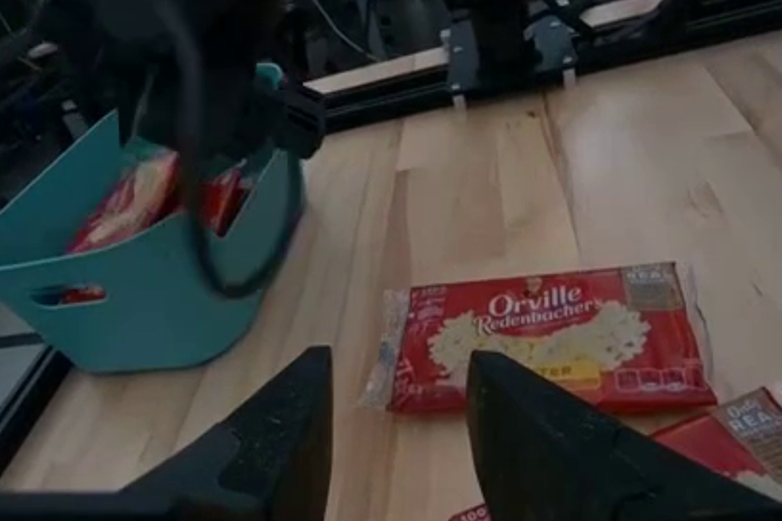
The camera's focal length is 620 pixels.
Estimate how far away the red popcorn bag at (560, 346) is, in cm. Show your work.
Actual span ~ 17.2 cm
Edge pixels: (376, 364), (695, 333)
Apparent span = sqrt((695 - 376)**2 + (364 - 333)**2) = 321 px
Distance from the camera = focal length * actual span / apparent span = 620 * 17.2 / 321 = 33.2 cm
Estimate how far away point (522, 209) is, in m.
0.46
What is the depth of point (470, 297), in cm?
38.2
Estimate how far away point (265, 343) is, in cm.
42.8
